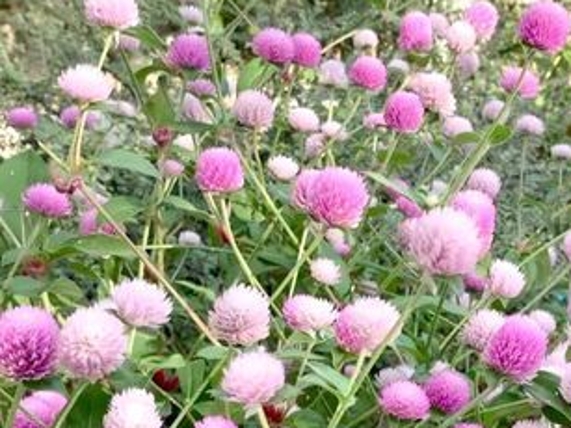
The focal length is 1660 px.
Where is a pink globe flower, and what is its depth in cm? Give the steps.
Position in the image: (443, 242)
Edge pixels: (402, 227), (478, 254)
Span in the image = sqrt((478 - 402)^2 + (254 - 227)^2) = 81 px
Real span: about 2.4 cm
Distance from the camera = focal length * real span / span in the image = 1660 * 2.4 / 81 = 49.2 cm
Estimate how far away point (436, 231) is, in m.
0.502
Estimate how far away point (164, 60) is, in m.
0.781
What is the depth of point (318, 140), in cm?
77.6
